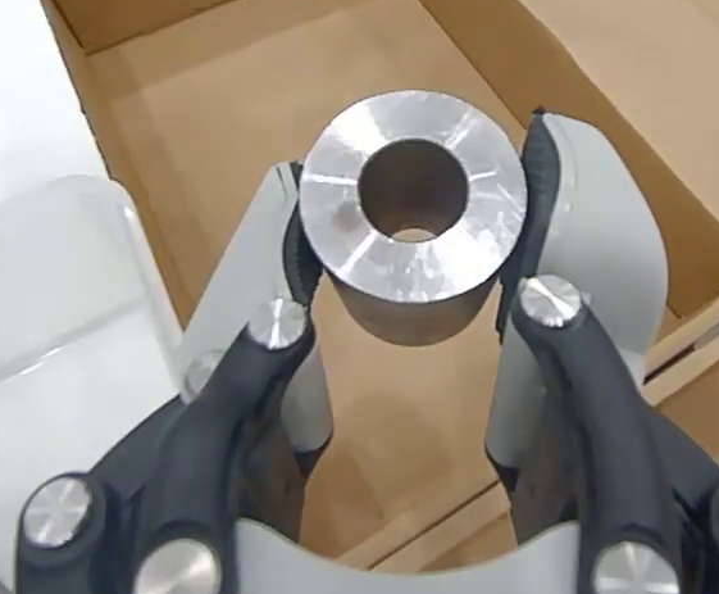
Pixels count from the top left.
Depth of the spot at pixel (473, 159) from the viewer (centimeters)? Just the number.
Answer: 10.7
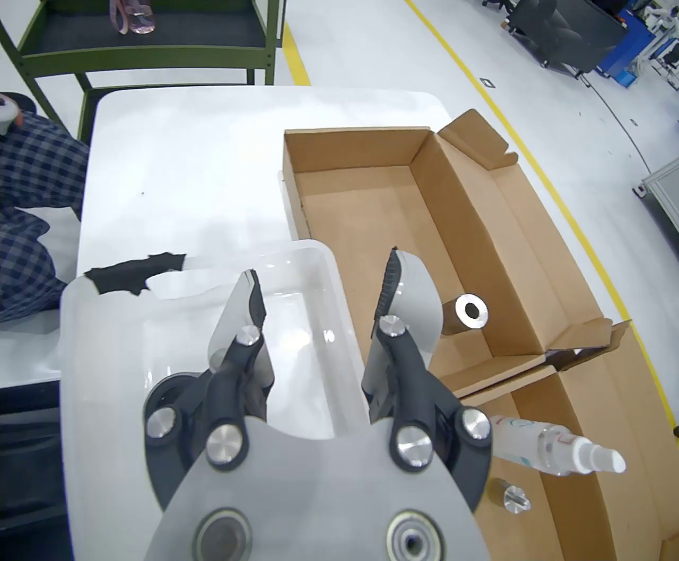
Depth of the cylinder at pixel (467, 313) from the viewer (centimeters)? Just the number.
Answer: 28.0
